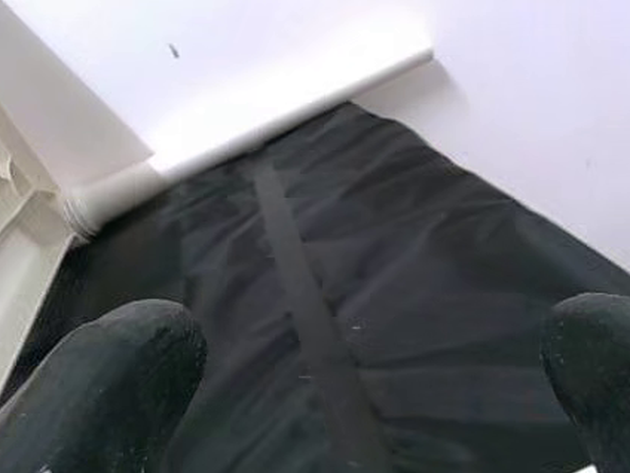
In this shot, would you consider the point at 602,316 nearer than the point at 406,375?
Yes

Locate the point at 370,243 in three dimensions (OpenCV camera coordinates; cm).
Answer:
(3.0, 0.4, 32.7)

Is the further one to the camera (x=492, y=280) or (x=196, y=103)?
(x=196, y=103)

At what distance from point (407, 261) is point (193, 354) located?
20.8 centimetres

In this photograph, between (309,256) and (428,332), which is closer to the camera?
(428,332)

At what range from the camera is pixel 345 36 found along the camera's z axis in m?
0.533

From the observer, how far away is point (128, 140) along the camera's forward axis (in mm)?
544

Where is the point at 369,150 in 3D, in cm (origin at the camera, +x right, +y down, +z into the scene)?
(3.9, -6.1, 43.9)

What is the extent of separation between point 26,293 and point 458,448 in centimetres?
35.6

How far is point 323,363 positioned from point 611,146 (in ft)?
1.489

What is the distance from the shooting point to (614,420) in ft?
0.256

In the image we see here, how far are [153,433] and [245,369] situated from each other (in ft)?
0.663

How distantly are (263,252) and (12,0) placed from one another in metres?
0.310

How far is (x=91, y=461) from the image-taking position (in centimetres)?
6.3

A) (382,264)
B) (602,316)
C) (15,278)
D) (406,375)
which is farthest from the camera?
(15,278)

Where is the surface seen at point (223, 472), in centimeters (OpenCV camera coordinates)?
(-3.5, 9.0, 22.4)

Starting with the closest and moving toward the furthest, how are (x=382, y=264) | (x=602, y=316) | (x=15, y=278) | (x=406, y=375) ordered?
1. (x=602, y=316)
2. (x=406, y=375)
3. (x=382, y=264)
4. (x=15, y=278)

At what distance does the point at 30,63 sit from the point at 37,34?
0.024m

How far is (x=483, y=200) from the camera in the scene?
0.309 metres

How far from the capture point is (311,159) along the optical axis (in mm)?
468

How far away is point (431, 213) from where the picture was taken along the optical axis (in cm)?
32.3

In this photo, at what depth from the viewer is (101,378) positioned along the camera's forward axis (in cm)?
6.9

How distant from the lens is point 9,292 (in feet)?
1.398
